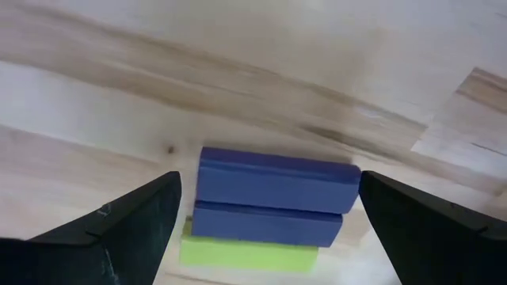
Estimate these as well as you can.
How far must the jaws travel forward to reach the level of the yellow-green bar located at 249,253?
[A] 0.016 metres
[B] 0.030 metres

[A] 0.016 metres

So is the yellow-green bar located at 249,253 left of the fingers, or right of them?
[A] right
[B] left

[B] left

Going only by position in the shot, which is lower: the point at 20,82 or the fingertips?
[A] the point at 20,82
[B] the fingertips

[B] the fingertips

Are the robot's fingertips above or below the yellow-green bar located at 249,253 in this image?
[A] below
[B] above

[B] above

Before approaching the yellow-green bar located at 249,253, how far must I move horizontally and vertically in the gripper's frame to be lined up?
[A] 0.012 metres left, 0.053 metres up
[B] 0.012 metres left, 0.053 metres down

[B] 0.012 metres left, 0.053 metres down

